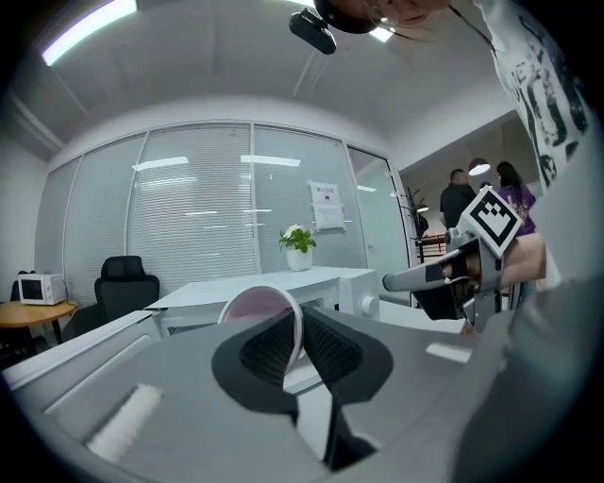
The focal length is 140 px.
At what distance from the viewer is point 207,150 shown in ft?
3.233

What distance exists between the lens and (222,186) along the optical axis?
1.009 meters

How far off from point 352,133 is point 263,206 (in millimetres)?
1725

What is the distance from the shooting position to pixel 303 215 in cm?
123.7

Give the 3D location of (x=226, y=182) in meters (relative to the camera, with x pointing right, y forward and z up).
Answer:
(-0.594, 1.027, 0.457)

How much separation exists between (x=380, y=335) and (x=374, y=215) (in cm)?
186.1

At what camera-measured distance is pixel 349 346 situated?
6.0cm

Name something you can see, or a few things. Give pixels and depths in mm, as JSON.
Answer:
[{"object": "cup", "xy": [253, 306], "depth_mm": 125}]

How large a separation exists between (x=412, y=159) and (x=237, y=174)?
97.15 inches

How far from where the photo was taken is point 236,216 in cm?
102.6

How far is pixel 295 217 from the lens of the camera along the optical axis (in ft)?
3.969

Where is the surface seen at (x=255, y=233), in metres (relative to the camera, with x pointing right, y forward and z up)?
(-0.349, 1.062, 0.042)

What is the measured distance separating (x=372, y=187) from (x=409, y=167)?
91.5cm

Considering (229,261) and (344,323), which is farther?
(229,261)

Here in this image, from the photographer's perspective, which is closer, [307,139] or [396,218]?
[307,139]

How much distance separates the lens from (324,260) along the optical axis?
125.7cm

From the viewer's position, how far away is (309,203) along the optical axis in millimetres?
1276

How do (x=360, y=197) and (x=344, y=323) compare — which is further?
(x=360, y=197)
